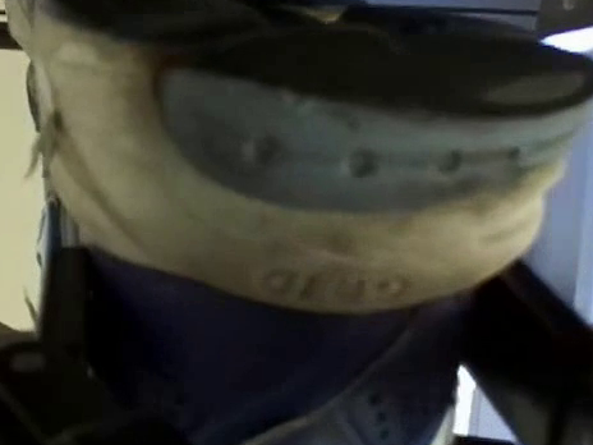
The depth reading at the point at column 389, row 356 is 5.9 inches.
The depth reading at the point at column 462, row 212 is 5.4 inches.
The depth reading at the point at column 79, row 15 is 5.3 inches.
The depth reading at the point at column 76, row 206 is 5.7 inches.
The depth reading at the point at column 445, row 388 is 6.2 inches.
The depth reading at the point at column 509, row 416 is 6.1 inches.
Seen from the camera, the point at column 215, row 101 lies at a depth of 5.0 inches.
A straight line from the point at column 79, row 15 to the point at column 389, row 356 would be 2.7 inches long.
